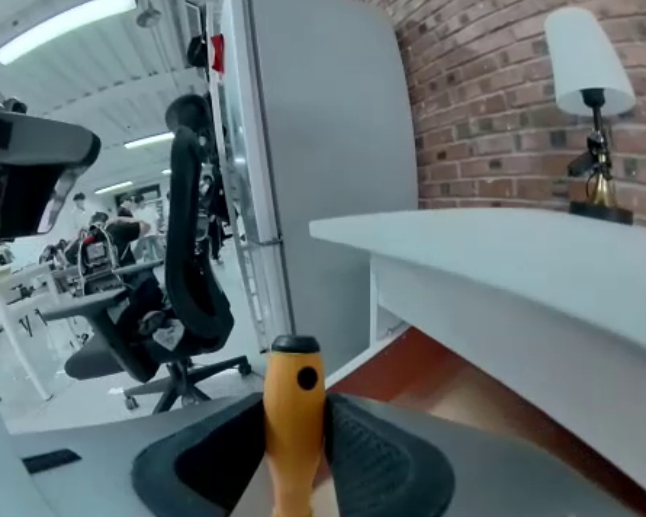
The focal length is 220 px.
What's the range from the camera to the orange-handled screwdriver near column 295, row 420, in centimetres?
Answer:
Maybe 8.5 centimetres.
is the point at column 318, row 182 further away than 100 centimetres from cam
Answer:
no
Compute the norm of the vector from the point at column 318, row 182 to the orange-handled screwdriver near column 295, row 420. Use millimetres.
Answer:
Roughly 581 millimetres in a straight line.
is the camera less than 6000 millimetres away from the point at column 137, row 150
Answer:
yes
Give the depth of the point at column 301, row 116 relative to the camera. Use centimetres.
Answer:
About 54.0 centimetres.
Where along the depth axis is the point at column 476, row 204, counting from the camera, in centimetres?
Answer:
That's 61.6 centimetres.
